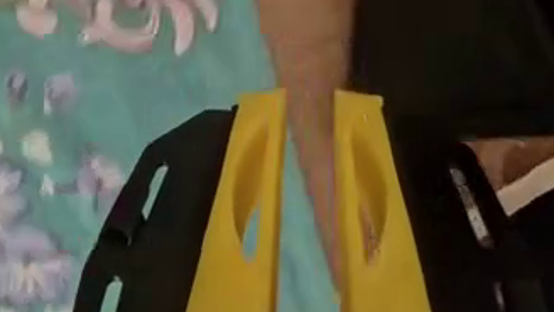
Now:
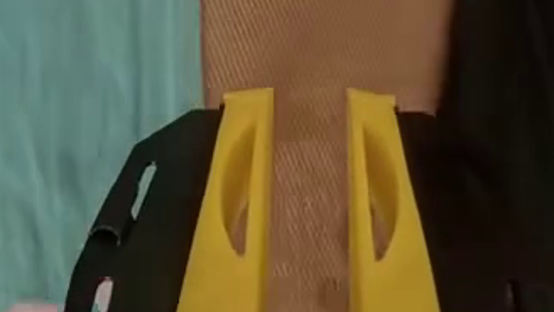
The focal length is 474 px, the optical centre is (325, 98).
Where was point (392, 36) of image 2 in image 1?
out of view
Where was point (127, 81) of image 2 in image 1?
out of view
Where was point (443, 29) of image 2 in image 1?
out of view
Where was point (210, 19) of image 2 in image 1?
out of view
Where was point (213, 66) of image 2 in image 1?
out of view
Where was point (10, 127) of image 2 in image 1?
out of view
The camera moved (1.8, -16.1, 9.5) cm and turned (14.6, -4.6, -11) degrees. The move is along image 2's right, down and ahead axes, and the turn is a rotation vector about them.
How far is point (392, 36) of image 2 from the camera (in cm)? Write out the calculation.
Match in image 1: out of view, so can't triangulate
Depth by eye ≈ 20.2 cm
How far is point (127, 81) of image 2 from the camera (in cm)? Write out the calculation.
Match in image 1: out of view, so can't triangulate
Depth by eye ≈ 15.5 cm
